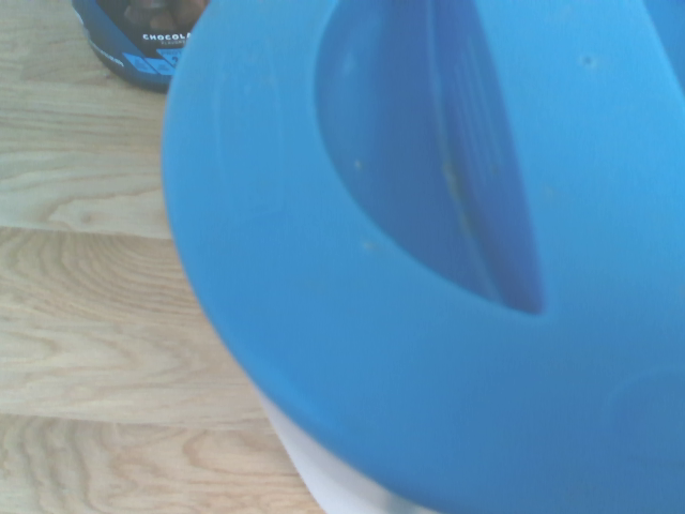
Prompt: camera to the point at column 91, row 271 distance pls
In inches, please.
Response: roughly 13.4in

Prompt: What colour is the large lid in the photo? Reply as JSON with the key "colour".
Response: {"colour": "blue"}

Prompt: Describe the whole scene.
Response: A large, rounded blue lid with a recessed grip fills most of the view, sitting on a white container. Beneath it is a light wood-grain surface. At the top left, part of a dark container with blue markings and a chocolate label can be seen.

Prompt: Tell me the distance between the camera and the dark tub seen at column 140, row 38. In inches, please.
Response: roughly 13.3in

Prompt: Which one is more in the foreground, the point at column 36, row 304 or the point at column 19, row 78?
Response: the point at column 36, row 304

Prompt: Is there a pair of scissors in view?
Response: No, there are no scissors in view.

